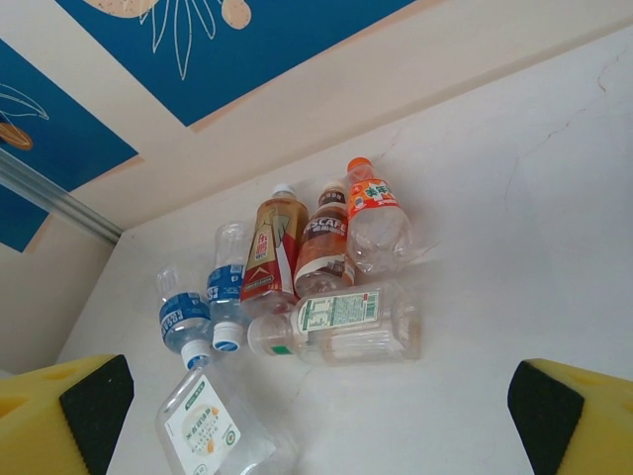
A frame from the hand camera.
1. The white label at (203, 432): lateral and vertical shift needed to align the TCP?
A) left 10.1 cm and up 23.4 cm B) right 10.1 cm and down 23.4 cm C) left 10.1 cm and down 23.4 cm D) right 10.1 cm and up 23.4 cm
C) left 10.1 cm and down 23.4 cm
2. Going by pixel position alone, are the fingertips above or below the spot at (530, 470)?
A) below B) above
B) above
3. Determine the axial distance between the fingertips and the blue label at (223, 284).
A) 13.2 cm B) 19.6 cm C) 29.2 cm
C) 29.2 cm
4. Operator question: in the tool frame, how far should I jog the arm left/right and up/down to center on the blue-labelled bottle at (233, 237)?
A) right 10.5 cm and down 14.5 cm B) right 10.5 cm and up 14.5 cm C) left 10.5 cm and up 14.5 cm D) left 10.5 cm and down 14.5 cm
D) left 10.5 cm and down 14.5 cm
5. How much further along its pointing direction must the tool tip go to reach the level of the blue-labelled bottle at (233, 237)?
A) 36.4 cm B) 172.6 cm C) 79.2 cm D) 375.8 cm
A) 36.4 cm
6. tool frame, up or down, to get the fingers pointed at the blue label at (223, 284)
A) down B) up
A) down
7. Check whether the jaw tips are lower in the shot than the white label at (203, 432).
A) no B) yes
A) no
